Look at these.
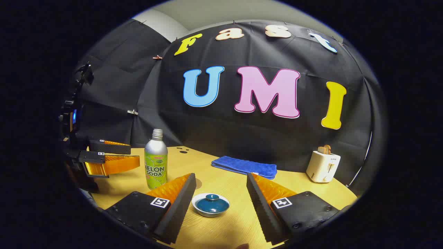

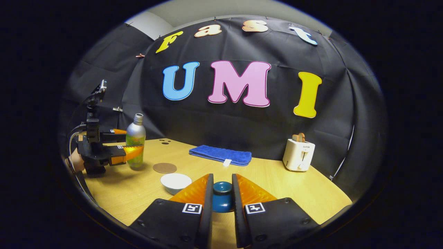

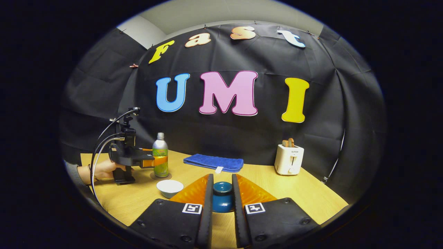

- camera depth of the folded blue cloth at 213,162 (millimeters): 644
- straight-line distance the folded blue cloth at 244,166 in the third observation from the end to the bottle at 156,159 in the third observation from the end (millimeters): 462
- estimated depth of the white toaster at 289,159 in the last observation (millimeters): 432
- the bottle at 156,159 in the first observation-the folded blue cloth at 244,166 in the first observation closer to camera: bottle
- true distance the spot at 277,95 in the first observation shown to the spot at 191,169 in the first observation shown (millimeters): 622
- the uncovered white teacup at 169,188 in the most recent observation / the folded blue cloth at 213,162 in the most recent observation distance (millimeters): 410
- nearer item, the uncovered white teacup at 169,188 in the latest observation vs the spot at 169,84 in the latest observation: uncovered white teacup at 169,188 in the latest observation
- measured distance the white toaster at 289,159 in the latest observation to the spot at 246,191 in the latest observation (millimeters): 454
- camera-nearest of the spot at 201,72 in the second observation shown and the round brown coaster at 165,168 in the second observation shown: round brown coaster at 165,168 in the second observation shown
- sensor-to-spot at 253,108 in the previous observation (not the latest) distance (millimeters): 616
